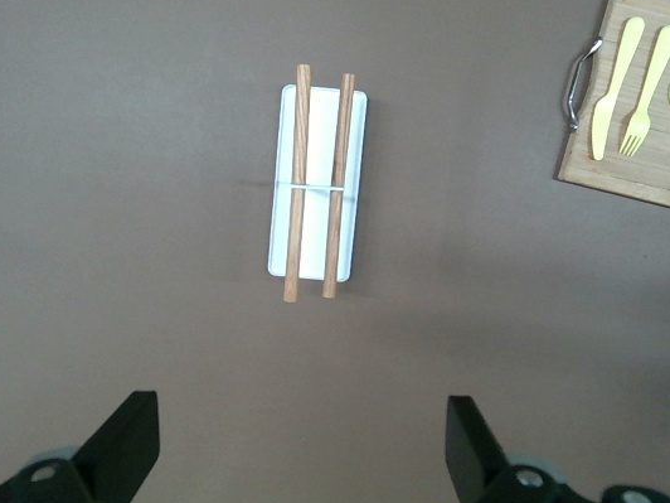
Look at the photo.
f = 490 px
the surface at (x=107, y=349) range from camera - 65.2 centimeters
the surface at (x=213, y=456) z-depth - 67.6 centimeters
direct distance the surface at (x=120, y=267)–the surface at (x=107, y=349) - 11.3 centimeters
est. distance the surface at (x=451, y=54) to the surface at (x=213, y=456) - 61.8 centimeters
